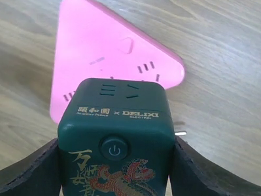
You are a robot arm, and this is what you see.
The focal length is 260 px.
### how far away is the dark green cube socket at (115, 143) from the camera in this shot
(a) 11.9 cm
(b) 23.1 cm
(a)

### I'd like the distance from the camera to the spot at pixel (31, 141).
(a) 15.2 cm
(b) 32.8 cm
(b)

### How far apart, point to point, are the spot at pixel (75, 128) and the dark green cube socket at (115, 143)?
1.9 cm

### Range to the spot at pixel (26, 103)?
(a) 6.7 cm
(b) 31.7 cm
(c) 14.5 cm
(b)

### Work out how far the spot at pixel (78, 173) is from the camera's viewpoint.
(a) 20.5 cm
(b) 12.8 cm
(b)

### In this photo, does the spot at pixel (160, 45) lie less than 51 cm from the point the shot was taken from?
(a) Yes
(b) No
(a)

